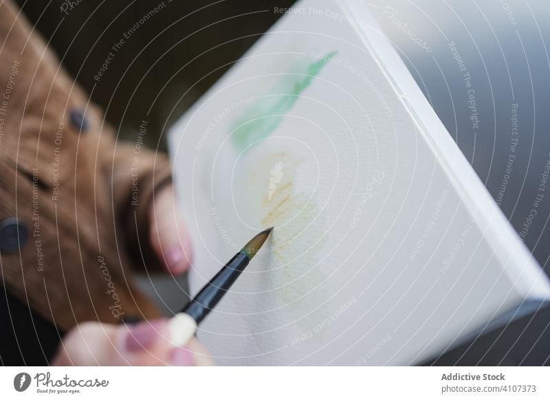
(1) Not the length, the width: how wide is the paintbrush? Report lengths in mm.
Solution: 8 millimeters
